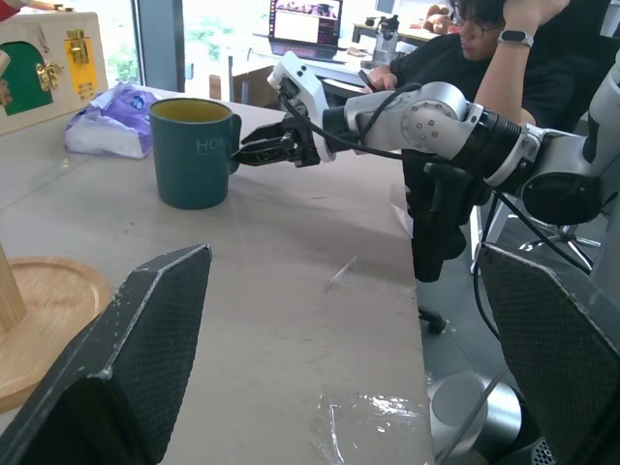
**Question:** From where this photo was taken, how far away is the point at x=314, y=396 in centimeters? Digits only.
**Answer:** 24.4

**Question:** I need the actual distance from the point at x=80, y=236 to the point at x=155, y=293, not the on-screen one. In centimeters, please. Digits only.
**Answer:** 32.9

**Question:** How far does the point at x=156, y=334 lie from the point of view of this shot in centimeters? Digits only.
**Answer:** 6.8

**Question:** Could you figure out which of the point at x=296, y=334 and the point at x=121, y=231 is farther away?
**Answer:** point at x=121, y=231

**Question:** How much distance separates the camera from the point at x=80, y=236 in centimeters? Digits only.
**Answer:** 34.4

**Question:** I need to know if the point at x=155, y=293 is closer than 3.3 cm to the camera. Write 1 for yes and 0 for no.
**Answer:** 0

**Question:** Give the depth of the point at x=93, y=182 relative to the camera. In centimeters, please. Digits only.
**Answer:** 42.9

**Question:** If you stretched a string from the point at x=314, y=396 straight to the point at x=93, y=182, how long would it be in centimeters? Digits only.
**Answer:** 35.0

